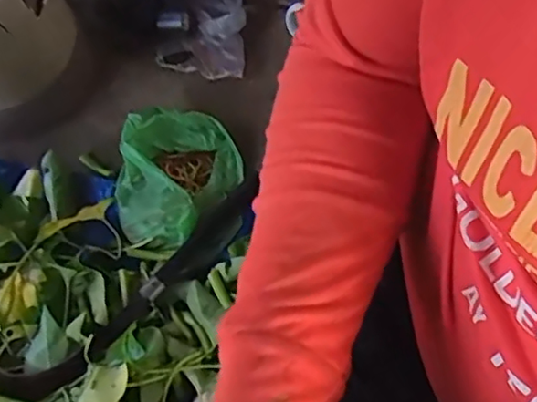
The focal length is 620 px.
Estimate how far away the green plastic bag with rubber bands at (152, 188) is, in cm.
84.0
